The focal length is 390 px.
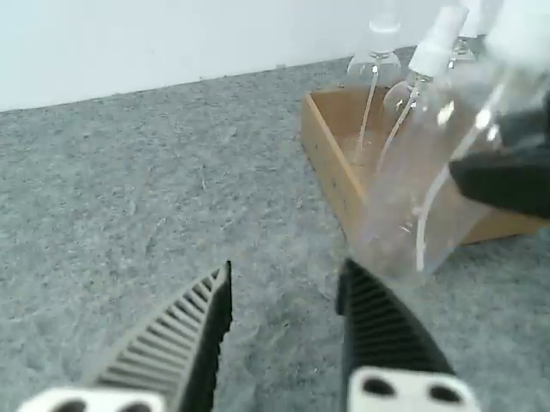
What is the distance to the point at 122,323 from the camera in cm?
23.9

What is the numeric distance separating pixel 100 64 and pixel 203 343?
417mm

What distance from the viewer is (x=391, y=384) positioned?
73 millimetres

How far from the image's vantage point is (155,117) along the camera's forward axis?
40.1 cm

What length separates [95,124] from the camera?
39.2 centimetres

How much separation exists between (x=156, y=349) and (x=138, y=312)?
0.559ft

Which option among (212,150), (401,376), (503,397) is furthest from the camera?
(212,150)

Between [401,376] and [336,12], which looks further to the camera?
[336,12]

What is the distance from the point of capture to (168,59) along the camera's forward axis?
0.440 m

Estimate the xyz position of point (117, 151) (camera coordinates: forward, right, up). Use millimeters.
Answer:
(359, -145, 54)

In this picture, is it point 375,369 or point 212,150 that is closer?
point 375,369

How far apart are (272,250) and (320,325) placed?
6.4 centimetres

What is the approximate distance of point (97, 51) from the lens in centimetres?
40.8

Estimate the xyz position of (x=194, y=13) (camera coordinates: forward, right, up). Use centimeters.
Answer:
(40.9, -8.3, 20.7)

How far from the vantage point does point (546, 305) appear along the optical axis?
23.3 centimetres

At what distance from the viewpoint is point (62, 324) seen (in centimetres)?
24.0

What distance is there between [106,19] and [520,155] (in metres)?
0.405

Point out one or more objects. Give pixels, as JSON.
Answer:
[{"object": "held bottle", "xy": [429, 181]}, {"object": "box", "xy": [332, 168]}]
